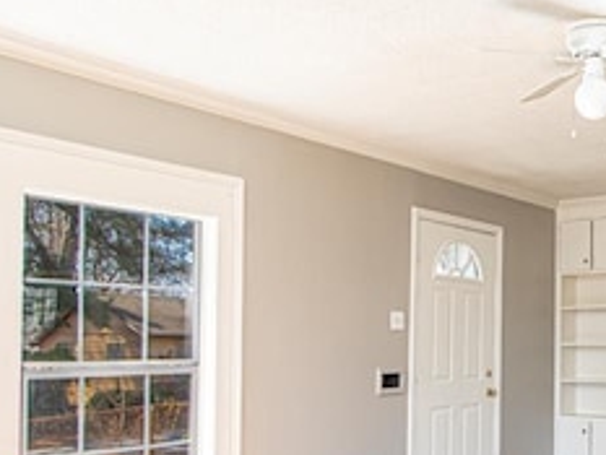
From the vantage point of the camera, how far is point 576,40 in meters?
3.10

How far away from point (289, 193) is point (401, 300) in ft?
3.62

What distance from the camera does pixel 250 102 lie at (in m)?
4.51

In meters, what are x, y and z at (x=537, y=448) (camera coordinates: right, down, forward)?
(1.86, 1.77, 6.40)

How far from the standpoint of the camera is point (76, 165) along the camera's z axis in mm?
3982

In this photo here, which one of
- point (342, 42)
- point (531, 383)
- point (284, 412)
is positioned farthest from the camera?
point (531, 383)

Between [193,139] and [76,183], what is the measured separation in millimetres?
684

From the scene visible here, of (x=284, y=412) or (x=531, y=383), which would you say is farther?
(x=531, y=383)

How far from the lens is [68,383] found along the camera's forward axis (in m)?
3.94

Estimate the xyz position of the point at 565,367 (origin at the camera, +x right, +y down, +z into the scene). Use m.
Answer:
(2.17, 1.16, 6.68)

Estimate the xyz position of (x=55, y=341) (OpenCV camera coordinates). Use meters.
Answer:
(-1.03, 0.52, 3.93)

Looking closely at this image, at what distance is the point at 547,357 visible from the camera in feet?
21.6

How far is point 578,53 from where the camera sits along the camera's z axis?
10.3ft

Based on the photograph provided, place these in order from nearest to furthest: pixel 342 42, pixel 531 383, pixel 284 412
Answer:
pixel 342 42
pixel 284 412
pixel 531 383

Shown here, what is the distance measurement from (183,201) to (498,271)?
2.76 meters

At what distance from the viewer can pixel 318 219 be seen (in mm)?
4951

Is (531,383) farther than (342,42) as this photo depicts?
Yes

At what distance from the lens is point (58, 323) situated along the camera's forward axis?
155 inches

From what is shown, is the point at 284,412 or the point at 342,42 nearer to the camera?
the point at 342,42

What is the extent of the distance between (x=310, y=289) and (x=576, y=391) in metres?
3.10

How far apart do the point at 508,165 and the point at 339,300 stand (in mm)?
1531

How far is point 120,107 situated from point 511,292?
10.9 feet

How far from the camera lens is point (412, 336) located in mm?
5459
